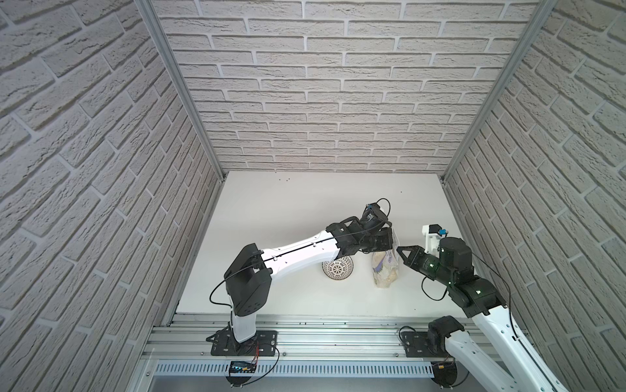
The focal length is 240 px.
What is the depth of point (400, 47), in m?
0.80
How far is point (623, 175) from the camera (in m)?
0.52
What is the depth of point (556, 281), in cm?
67.3
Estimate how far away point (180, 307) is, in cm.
82.8
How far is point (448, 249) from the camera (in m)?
0.56
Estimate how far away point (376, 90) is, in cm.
91.3
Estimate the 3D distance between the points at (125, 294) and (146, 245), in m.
0.14
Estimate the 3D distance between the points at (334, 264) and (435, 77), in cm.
79.7
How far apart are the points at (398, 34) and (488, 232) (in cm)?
81.5
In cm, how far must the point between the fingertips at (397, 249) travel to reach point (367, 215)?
23.7
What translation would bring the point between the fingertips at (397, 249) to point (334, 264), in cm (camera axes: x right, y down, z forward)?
-19.3, 9.0, 15.0
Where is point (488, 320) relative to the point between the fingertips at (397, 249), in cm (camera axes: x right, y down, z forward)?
9.6, 8.6, -27.9
